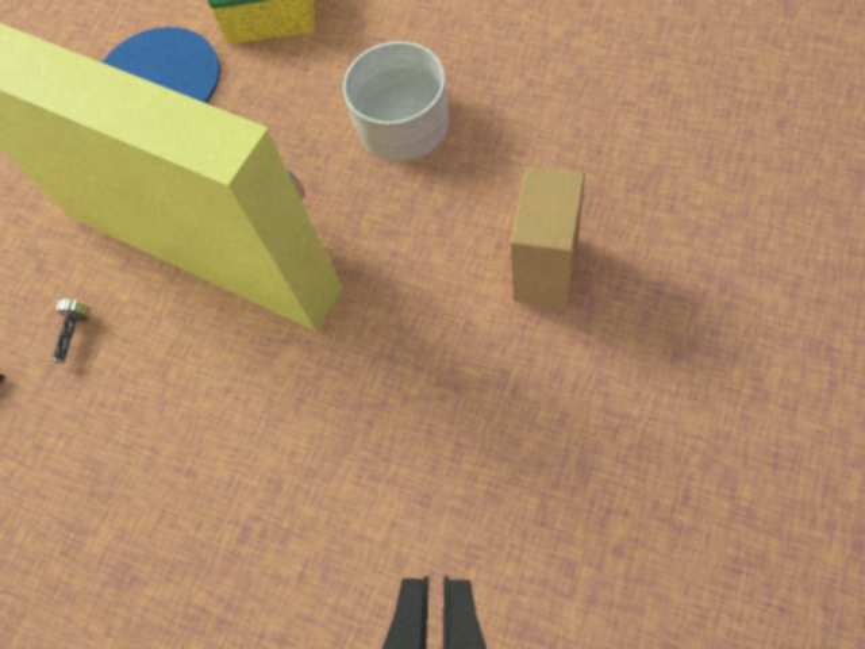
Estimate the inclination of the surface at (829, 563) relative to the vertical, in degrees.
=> 90
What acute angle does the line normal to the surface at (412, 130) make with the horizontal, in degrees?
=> 0
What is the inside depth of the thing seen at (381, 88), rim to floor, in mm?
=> 39
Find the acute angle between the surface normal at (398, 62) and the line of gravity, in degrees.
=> 89
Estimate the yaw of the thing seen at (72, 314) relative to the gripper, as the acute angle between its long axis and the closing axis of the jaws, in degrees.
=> 85
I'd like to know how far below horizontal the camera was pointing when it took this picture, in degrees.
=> 66
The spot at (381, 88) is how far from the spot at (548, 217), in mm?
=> 191
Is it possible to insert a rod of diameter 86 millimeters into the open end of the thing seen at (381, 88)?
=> no
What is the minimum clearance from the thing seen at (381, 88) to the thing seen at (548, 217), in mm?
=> 86
